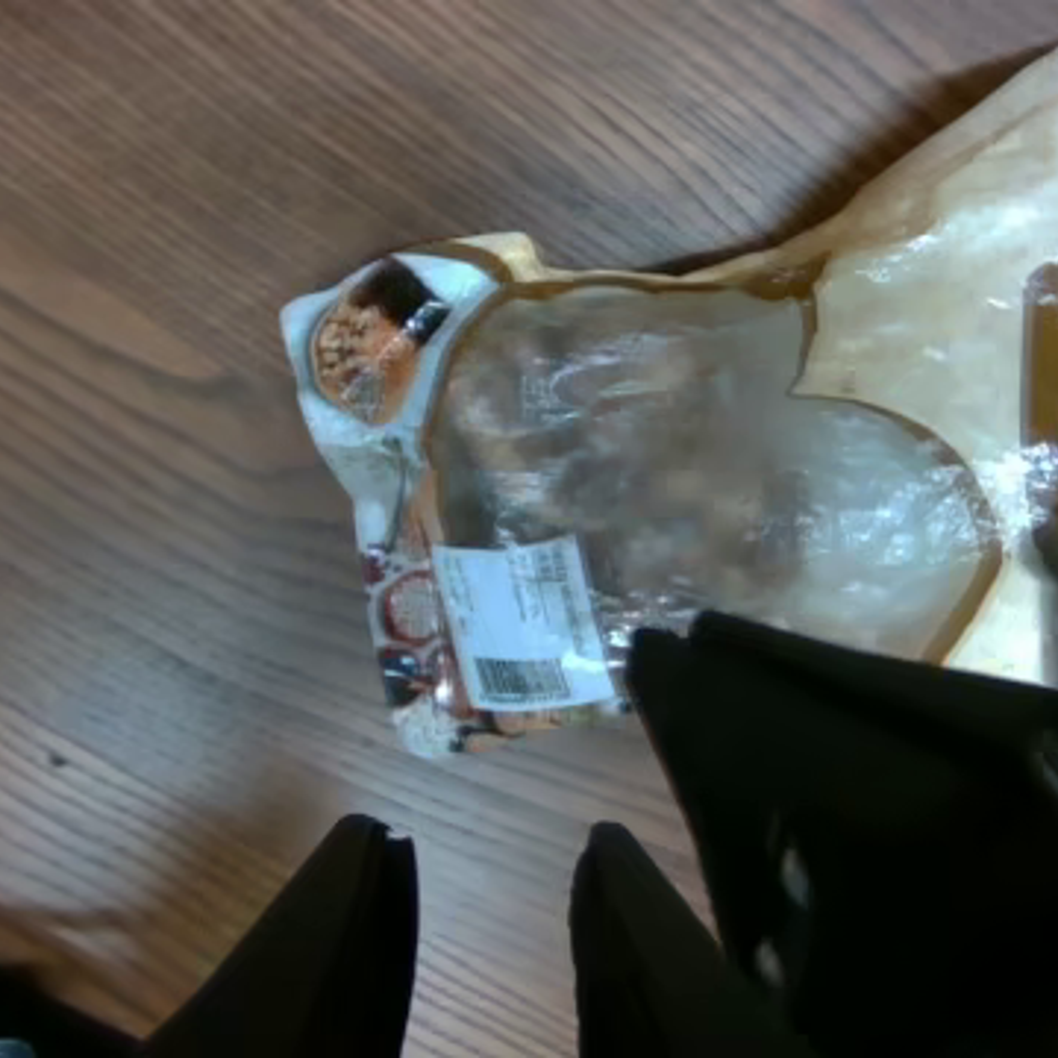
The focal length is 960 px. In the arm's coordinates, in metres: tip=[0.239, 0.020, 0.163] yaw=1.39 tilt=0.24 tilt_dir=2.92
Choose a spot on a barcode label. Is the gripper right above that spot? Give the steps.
Barcode label: pixel (515, 592)
Going straight down, the gripper lands at: (475, 541)
Offset right in the picture ≈ 0.010 m
Offset up in the picture ≈ -0.012 m
Picture right, in the arm's axes = (cos(yaw), sin(yaw)) = (cos(1.39), sin(1.39)) = (0.180, 0.984)
Picture up, in the arm's axes = (-sin(yaw), cos(yaw)) = (-0.984, 0.180)
Move = offset right × picture right + offset up × picture up = 0.010 × (0.180, 0.984) + (-0.012) × (-0.984, 0.180) = (0.014, 0.008) m
Goal = tip + move = (0.239, 0.020) + (0.014, 0.008) = (0.253, 0.028) m
Length of the move = √(0.014² + 0.008²) = 0.016 m
Lined up (within 0.02 m)? 0.016 < 0.02, so yes
